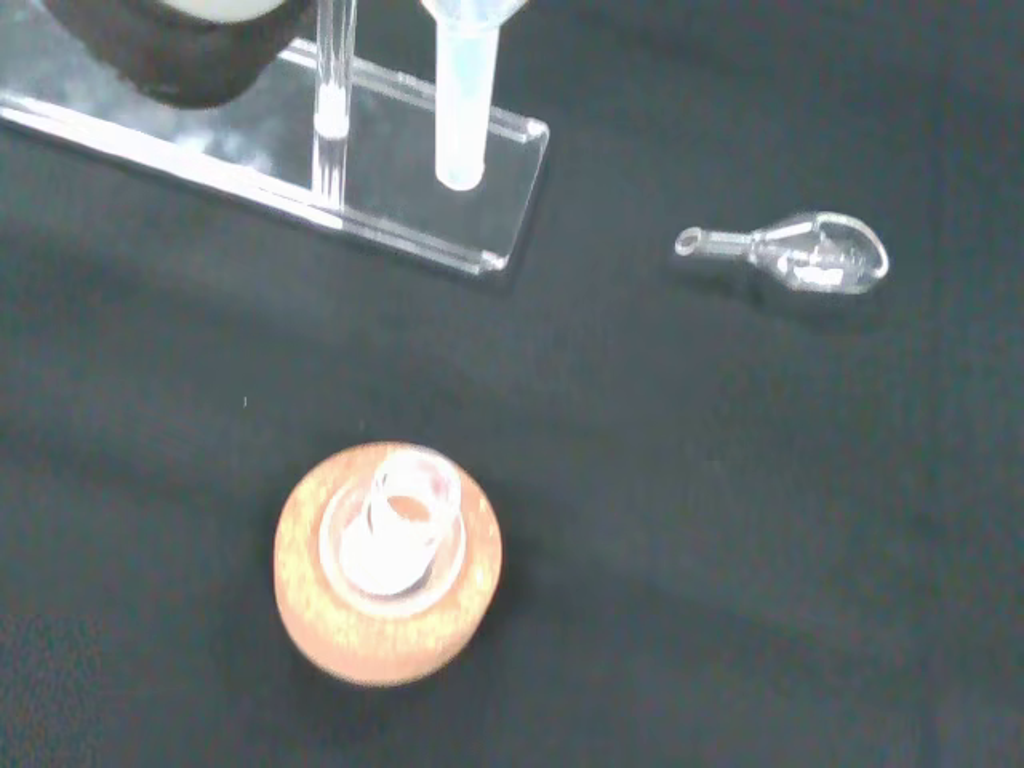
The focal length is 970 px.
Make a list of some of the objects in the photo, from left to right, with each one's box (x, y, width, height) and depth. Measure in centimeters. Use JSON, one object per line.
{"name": "clear acrylic rack", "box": [0, 0, 549, 277], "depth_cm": 46.8}
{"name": "round wooden stand", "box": [274, 443, 228, 243], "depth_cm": 32.2}

